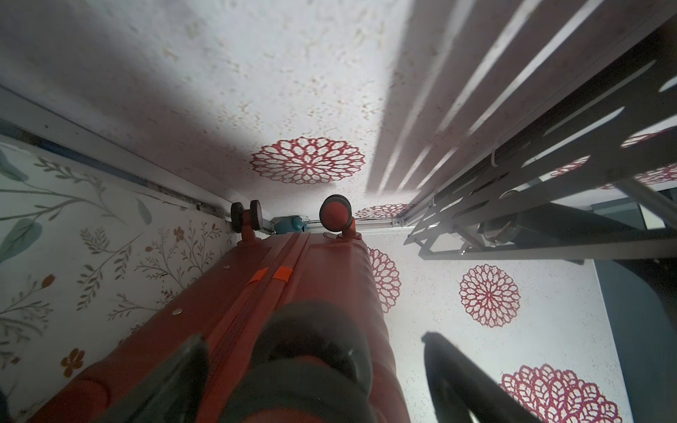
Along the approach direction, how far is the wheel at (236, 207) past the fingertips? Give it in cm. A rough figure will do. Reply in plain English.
Depth-wise, along the approach, the wheel at (236, 207) lies in front of the fingers by 31 cm.
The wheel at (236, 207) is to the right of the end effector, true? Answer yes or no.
no
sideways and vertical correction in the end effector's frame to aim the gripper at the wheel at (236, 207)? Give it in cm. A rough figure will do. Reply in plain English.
Aligning the claw with the wheel at (236, 207) in the tool frame takes 15 cm left and 10 cm down.
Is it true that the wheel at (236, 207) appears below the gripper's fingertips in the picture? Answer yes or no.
No.
